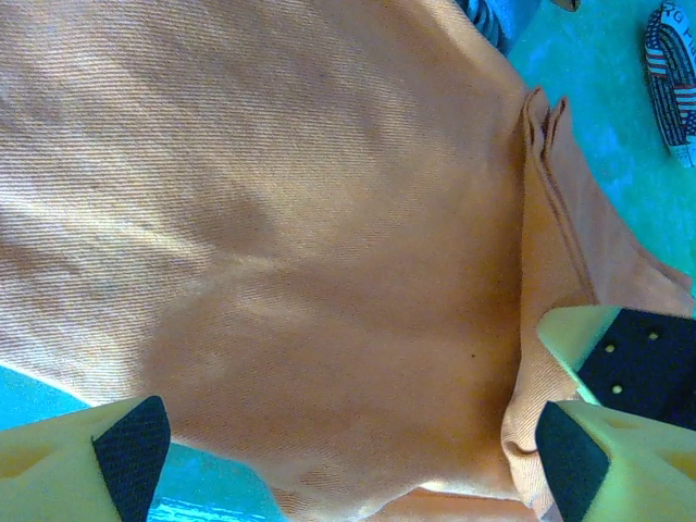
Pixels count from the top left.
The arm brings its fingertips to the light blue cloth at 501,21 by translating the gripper 7.6 cm to the right, 7.4 cm up and 18.9 cm forward.
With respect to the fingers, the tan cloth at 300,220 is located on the left.
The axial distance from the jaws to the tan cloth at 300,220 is 9.9 cm.
